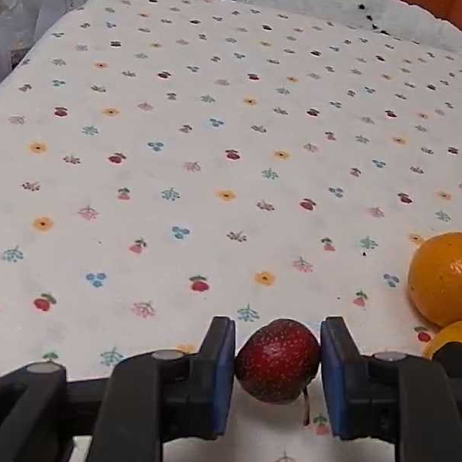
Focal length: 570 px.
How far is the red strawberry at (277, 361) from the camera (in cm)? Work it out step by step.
Actual span ≈ 2.4 cm
Opposite edges: (256, 399), (300, 323)
Apparent span = √((300 - 256)² + (399 - 323)²) = 88 px
Distance from the camera = focal length · actual span / apparent span = 570 · 2.4 / 88 = 15.5 cm
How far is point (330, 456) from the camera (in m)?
0.17
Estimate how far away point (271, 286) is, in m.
0.22
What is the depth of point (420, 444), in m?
0.07
